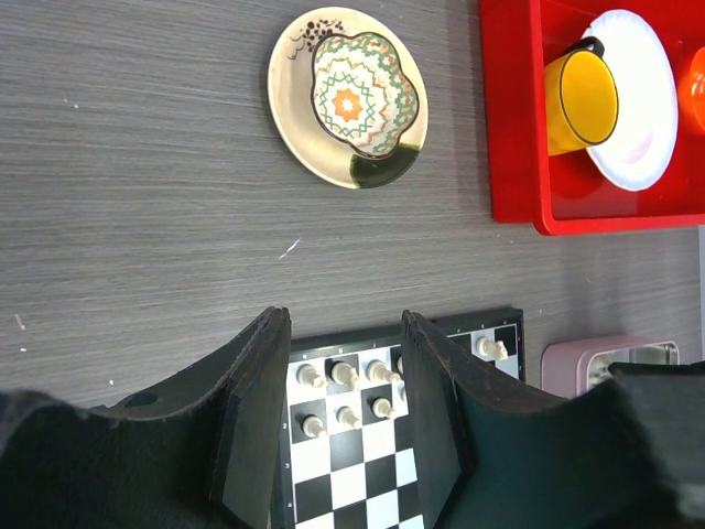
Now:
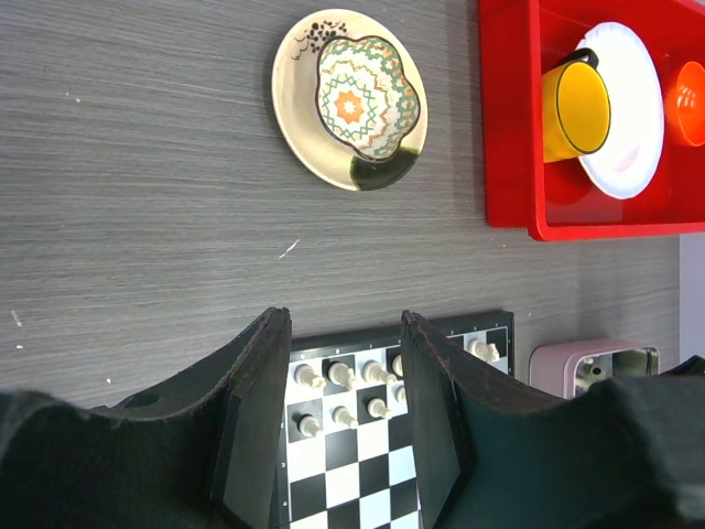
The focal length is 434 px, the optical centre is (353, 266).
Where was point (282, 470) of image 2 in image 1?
[286, 470]
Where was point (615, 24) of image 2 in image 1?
[622, 12]
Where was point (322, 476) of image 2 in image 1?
[327, 477]
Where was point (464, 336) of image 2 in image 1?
[471, 334]
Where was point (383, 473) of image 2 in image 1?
[390, 474]
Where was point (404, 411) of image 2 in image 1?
[407, 412]
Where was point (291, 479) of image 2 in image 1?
[295, 480]
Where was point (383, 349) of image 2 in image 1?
[388, 349]
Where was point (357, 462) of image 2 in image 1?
[363, 463]
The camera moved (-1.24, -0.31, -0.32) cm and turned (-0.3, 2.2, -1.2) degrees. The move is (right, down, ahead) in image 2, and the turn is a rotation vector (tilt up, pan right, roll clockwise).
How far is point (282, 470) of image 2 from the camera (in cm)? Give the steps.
Same point in image 1: (286, 470)
Lens distortion: small
Corrected for the turn = (286, 470) rotated by (0.3, -2.2, 1.2) degrees = (265, 467)
Disparity in x = 265 - 282 = -17 px
Pixels from centre = 265 - 353 = -88 px
Depth = (focal length * move right - pixels from centre * move ahead) / disparity = (434 * (-1.24) - (-88) * (-0.32)) / (-17) = (-538.16 - 28.16) / (-17) = -566.32 / (-17) = 33.3 cm
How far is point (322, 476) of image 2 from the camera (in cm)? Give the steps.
Same point in image 1: (327, 477)
Lens distortion: small
Corrected for the turn = (327, 477) rotated by (0.3, -2.2, 1.2) degrees = (306, 474)
Disparity in x = 306 - 322 = -16 px
Pixels from centre = 306 - 353 = -47 px
Depth = (focal length * move right - pixels from centre * move ahead) / disparity = (434 * (-1.24) - (-47) * (-0.32)) / (-16) = (-538.16 - 15.04) / (-16) = -553.2 / (-16) = 34.6 cm
